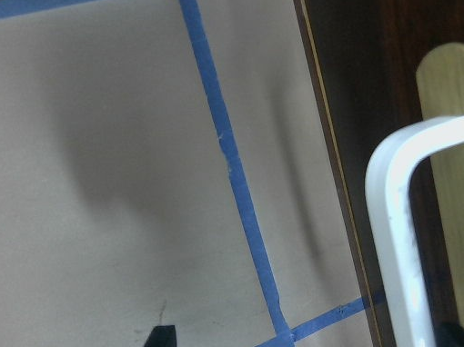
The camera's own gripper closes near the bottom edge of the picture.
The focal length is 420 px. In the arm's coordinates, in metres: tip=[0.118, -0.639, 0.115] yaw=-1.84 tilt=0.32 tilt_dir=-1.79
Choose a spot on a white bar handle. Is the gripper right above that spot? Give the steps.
White bar handle: pixel (399, 153)
Where the gripper would land: (233, 254)
Gap right in the image ≈ 0.026 m
Gap up in the image ≈ 0.068 m
Image right, in the arm's axes = (cos(yaw), sin(yaw)) = (cos(-1.84), sin(-1.84)) = (-0.266, -0.964)
Image up, in the arm's axes = (-sin(yaw), cos(yaw)) = (0.964, -0.266)
Move = gap right × image right + gap up × image up = 0.026 × (-0.266, -0.964) + 0.068 × (0.964, -0.266) = (0.059, -0.043) m
Target = tip + move = (0.118, -0.639) + (0.059, -0.043) = (0.177, -0.682) m
Distance to move = √(0.059² + (-0.043)²) = 0.073 m
Lined up (within 0.02 m)? 0.073 ≥ 0.02, so no
